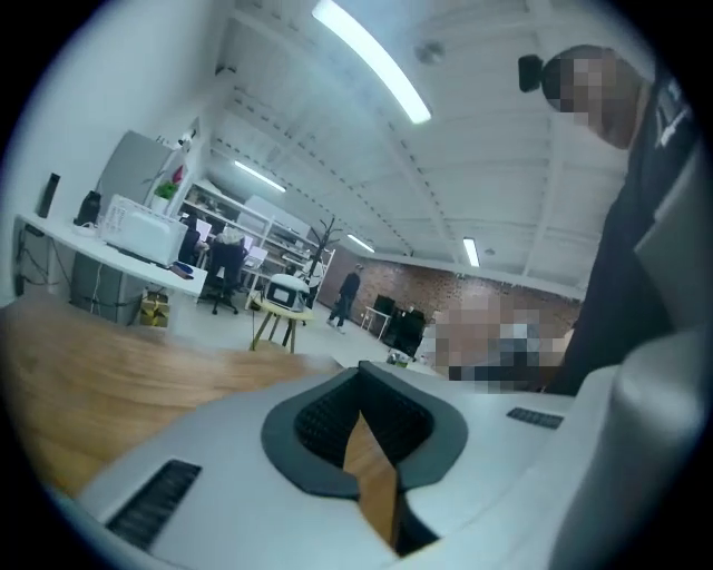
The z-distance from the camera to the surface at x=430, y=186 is 2.28 m.
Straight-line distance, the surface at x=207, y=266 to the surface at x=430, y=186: 3.66 m.
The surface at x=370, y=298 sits 5.52 m from the camera.
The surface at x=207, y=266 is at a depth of 2.08 m.
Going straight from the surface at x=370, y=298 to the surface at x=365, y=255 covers 1.49 m.
